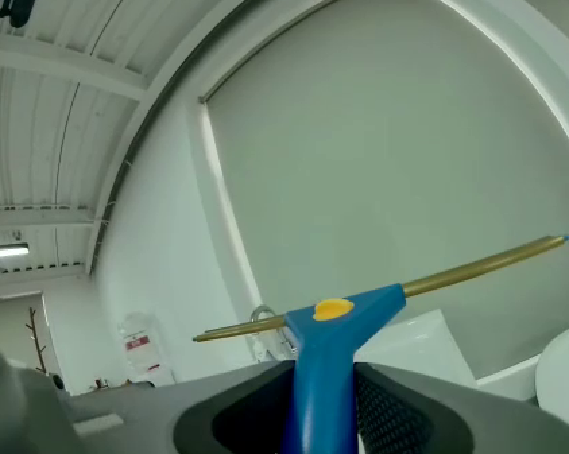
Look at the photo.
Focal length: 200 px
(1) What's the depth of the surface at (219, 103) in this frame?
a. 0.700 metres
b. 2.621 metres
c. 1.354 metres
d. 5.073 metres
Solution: c
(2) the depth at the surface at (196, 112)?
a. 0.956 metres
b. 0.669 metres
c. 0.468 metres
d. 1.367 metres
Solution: d
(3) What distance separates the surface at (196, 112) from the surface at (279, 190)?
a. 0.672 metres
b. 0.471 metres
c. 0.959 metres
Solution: c
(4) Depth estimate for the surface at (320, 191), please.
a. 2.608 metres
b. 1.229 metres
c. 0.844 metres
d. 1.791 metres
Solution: c
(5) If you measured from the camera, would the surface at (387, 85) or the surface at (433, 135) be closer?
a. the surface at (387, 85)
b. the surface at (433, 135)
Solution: b
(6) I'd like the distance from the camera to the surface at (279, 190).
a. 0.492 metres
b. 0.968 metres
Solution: b
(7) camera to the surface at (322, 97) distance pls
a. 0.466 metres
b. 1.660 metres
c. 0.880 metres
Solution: c
